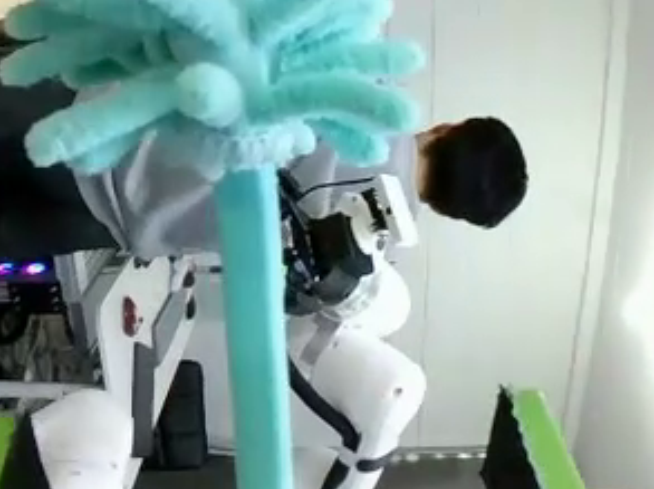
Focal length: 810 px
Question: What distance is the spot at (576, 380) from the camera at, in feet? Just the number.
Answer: 13.5

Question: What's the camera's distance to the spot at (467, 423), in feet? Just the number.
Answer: 13.9

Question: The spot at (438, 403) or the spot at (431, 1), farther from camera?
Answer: spot at (438, 403)

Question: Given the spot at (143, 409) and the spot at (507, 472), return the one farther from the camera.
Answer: spot at (143, 409)

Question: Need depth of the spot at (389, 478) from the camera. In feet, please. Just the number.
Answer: 13.6

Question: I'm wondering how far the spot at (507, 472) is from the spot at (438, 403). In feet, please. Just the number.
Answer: 13.6

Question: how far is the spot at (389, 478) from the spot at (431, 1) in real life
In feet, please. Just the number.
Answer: 7.9

